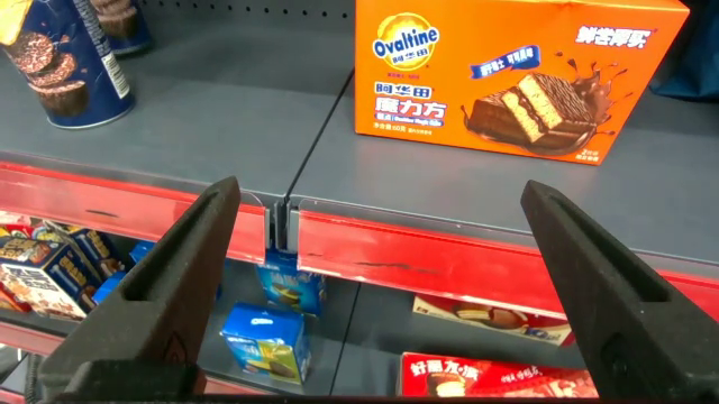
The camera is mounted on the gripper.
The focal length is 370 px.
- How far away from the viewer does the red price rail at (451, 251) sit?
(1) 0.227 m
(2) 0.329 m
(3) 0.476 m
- 1
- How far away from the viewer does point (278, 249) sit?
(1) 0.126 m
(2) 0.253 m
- 2
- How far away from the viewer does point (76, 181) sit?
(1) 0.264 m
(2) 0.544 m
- 1
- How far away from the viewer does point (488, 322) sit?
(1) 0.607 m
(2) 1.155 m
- 1
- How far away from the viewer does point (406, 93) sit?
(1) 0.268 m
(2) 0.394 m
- 1
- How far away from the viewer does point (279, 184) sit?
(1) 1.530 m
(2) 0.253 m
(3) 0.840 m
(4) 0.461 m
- 2
